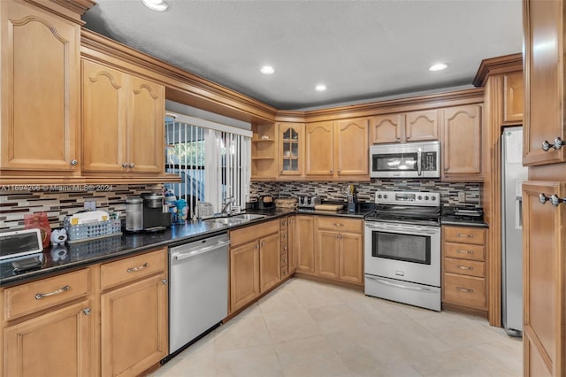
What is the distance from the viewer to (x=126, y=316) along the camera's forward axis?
1.80 metres

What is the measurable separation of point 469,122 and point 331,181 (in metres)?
1.79

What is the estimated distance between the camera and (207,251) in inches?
93.7

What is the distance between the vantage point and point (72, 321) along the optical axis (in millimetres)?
1539

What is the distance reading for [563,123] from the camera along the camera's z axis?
0.79m

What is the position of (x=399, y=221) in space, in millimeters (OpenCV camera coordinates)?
(1286, 367, 3133)

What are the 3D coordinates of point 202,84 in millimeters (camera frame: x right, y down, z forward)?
(-776, -1007, 2744)

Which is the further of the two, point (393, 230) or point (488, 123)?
point (393, 230)

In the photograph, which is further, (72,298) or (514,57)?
(514,57)

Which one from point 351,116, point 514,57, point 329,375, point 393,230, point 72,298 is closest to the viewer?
point 72,298

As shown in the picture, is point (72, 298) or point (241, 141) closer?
point (72, 298)

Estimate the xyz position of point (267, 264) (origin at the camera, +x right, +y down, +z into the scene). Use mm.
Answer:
(-179, 875, 3277)

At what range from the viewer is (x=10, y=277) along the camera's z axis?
1286mm

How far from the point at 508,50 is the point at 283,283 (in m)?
3.34

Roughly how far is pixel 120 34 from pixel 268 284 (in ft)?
9.06

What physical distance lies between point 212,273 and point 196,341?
1.86ft

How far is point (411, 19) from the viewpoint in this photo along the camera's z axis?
1973 mm

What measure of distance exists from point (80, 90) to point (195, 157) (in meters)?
1.47

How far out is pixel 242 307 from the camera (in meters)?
2.92

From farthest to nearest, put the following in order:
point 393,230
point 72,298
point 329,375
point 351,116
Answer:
point 351,116 > point 393,230 > point 329,375 > point 72,298

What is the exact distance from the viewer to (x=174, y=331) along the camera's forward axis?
2.12 metres

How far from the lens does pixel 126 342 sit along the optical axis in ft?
5.90

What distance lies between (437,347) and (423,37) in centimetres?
248
